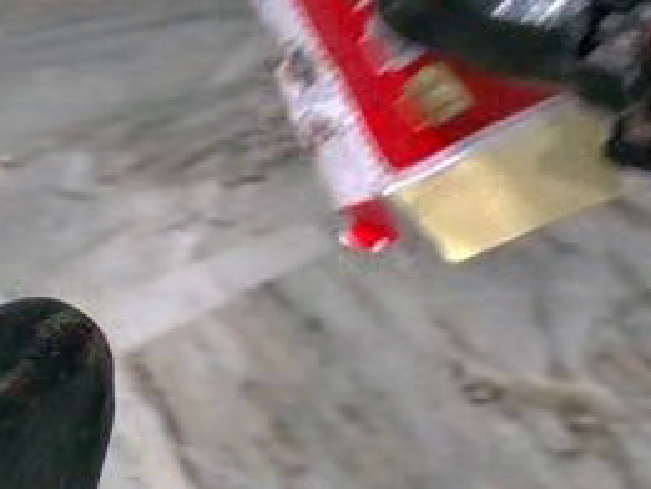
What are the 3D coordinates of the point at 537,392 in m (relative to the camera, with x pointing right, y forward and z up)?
(0.232, 1.107, -0.164)

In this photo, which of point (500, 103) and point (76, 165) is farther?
point (76, 165)

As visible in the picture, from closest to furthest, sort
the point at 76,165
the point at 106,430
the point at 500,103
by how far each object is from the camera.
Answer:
the point at 106,430 → the point at 500,103 → the point at 76,165

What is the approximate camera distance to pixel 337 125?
35.2 cm

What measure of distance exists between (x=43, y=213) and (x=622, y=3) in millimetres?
1073

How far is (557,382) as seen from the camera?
3.670 ft

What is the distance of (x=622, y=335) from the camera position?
3.885ft

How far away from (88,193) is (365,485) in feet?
1.720

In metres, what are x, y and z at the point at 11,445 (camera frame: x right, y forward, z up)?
(-0.023, 0.074, -0.015)

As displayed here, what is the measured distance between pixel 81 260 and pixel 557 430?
0.573 m

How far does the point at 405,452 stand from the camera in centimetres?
103.1

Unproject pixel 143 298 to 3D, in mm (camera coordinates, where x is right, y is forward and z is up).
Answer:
(-207, 1151, -62)

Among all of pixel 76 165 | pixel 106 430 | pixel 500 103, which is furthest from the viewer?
pixel 76 165

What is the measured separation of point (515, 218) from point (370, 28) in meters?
0.076

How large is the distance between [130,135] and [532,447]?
2.190 feet

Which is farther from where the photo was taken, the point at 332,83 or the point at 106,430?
the point at 332,83

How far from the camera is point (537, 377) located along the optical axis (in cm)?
112.2

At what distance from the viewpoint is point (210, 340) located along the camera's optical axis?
1.114m

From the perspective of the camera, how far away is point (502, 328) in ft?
3.846

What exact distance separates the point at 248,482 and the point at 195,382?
0.134 metres

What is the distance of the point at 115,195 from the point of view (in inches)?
49.93

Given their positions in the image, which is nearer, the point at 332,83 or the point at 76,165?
the point at 332,83

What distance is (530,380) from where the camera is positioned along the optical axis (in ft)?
3.668
